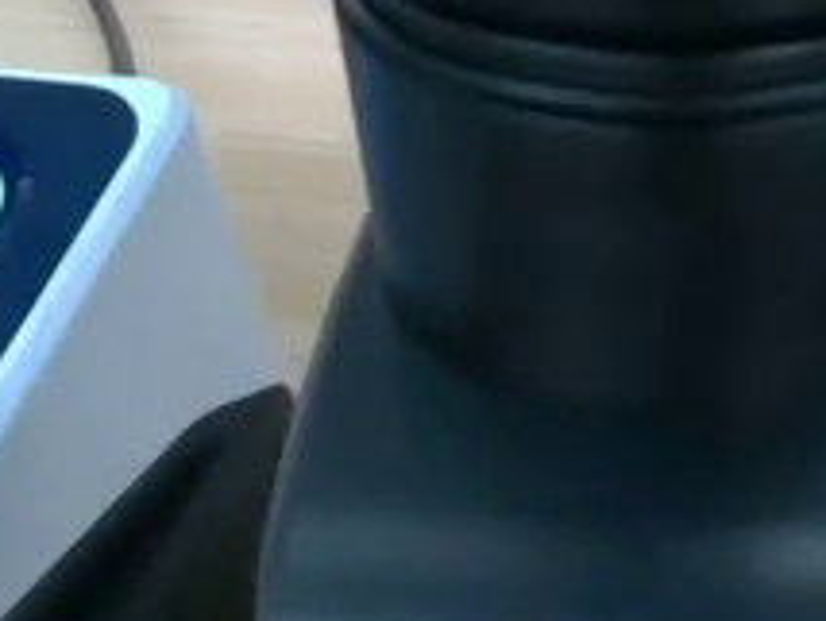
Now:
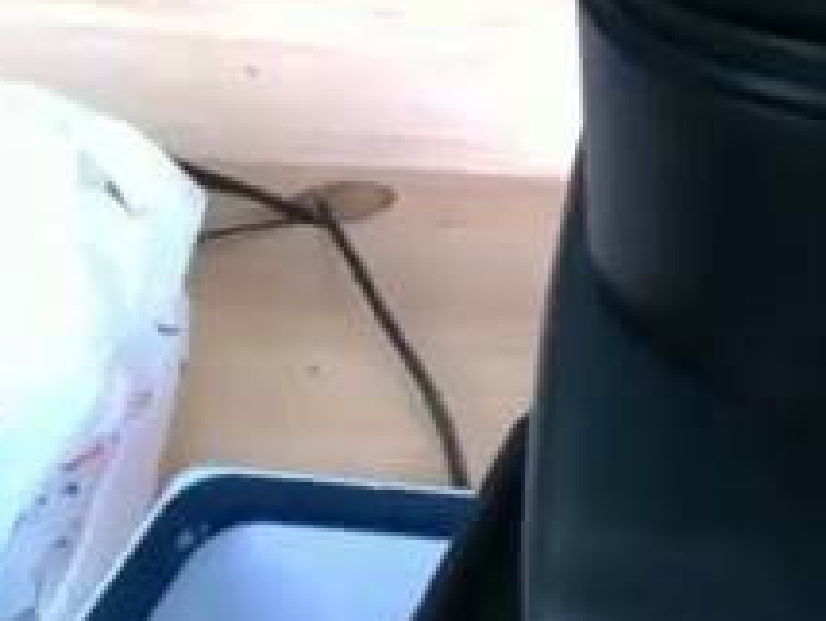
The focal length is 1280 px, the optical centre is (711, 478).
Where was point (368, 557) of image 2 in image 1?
out of view
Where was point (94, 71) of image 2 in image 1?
out of view
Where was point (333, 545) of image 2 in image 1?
out of view
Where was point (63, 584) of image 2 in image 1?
out of view
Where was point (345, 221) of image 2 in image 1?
out of view
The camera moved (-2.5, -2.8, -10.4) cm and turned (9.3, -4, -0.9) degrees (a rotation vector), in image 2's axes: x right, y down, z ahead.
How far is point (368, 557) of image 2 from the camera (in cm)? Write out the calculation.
Same point in image 1: out of view, so can't triangulate
Estimated depth ≈ 25.5 cm
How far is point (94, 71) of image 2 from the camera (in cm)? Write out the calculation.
Same point in image 1: out of view, so can't triangulate
Estimated depth ≈ 60.9 cm
